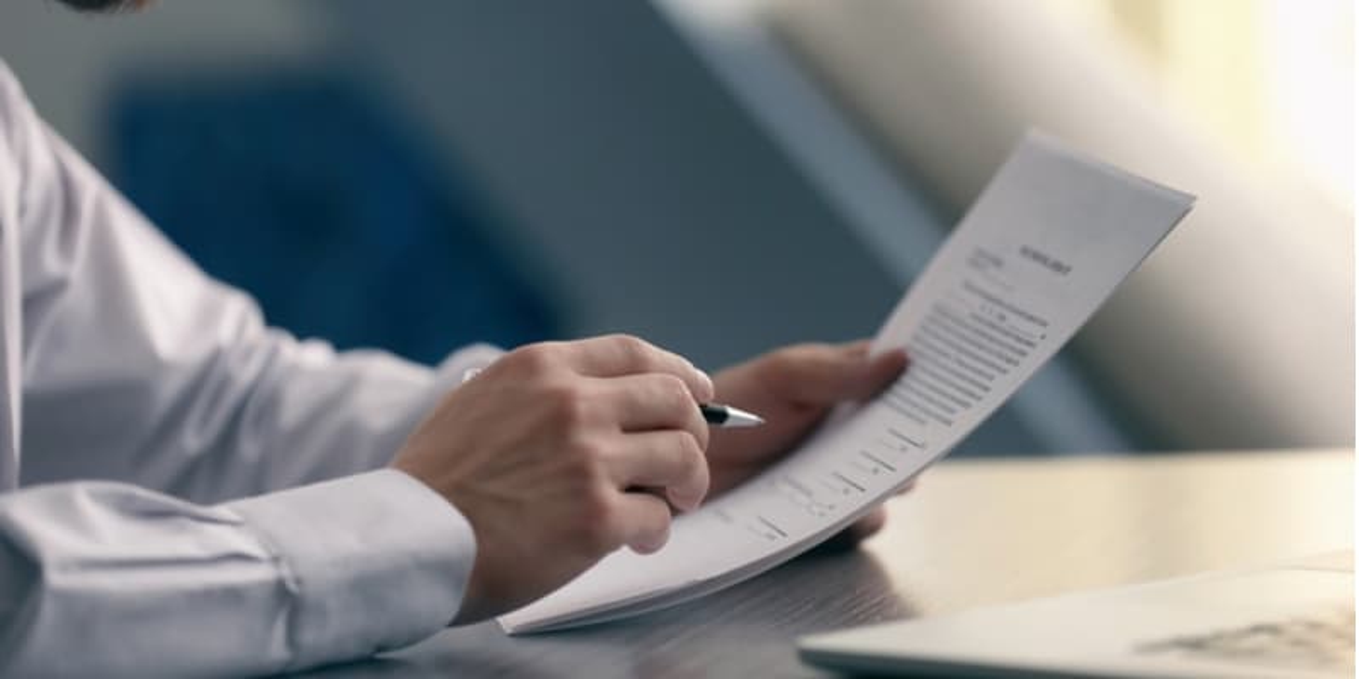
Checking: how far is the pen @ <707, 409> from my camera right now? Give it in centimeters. Roughly 100.5 centimeters.
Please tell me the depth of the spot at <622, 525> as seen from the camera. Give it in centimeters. Roughly 92.6 centimeters.
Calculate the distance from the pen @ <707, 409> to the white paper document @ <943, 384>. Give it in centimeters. Roughly 9.3 centimeters.
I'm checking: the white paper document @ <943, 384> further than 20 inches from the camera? Yes.
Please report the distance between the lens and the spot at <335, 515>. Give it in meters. Roughly 0.908 meters.
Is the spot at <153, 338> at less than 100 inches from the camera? Yes.
